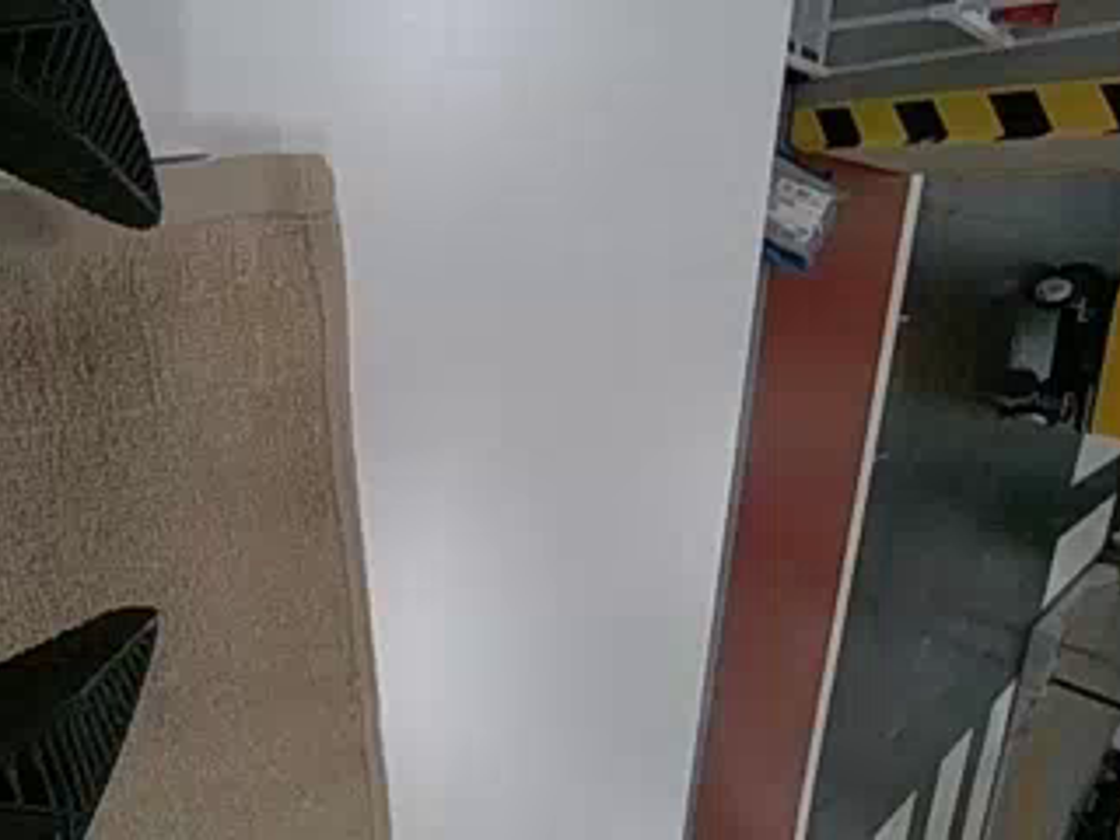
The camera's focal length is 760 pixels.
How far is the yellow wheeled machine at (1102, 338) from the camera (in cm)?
353.8
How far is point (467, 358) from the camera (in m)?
0.307
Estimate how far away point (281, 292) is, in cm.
24.2
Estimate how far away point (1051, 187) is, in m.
3.505
